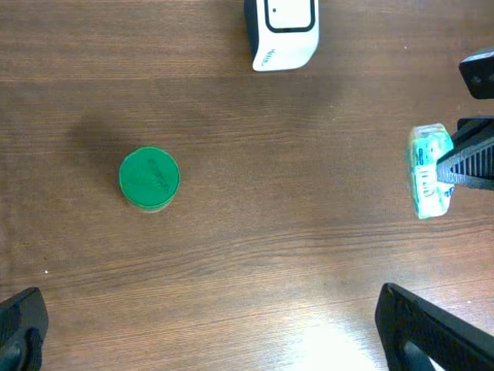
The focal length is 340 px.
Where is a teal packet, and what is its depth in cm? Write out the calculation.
Pixel: (429, 140)
Edges: (429, 125), (429, 216)
Span in the image = 216 - 125 = 91 px
Actual span ≈ 8.5 cm
Depth = focal length · actual span / span in the image = 340 · 8.5 / 91 = 31.8 cm
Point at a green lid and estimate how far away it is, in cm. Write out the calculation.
Pixel: (149, 175)
Edges: (149, 147), (149, 211)
Span in the image = 211 - 147 = 64 px
Actual span ≈ 7.0 cm
Depth = focal length · actual span / span in the image = 340 · 7.0 / 64 = 37.2 cm
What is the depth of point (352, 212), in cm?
49.8
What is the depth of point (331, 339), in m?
0.461
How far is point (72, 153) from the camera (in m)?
0.430
